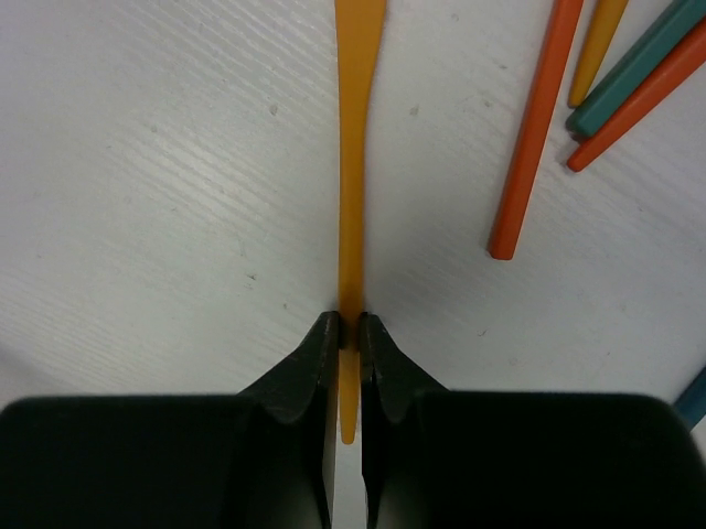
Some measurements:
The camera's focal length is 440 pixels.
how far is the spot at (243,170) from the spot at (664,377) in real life ~16.0 centimetres
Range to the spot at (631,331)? ~14.5 centimetres
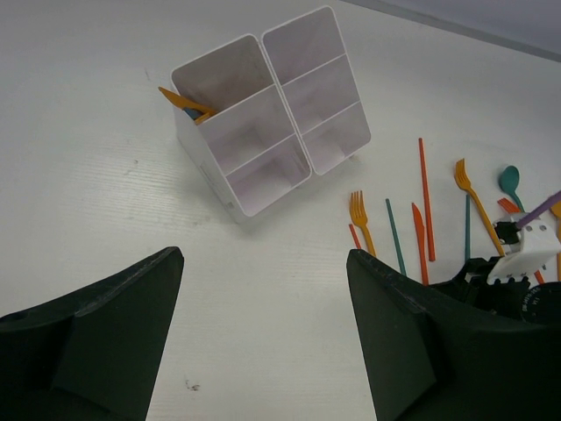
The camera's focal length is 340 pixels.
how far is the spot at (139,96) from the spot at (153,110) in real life ~2.3 centimetres
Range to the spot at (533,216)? ~33.8 centimetres
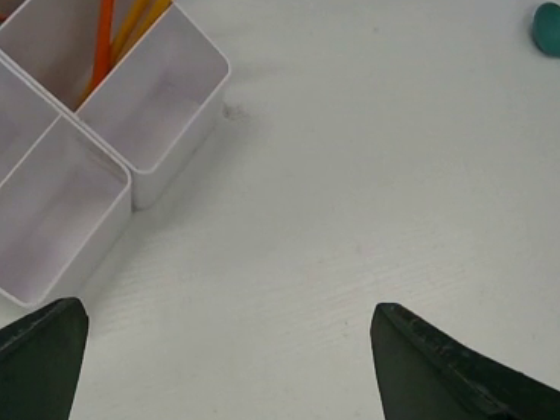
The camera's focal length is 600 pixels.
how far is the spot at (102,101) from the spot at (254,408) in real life ~21.1 centimetres
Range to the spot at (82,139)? ~32.3 centimetres
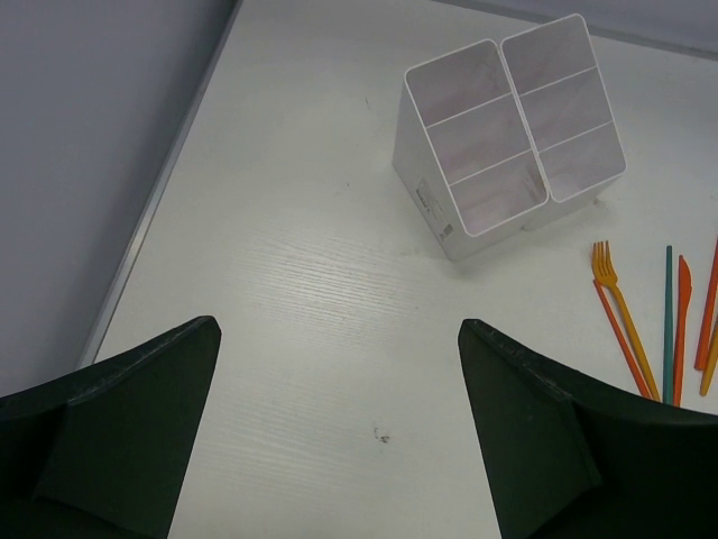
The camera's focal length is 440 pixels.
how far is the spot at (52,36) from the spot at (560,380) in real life ~42.9 centimetres
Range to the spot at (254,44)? ~54.7 centimetres
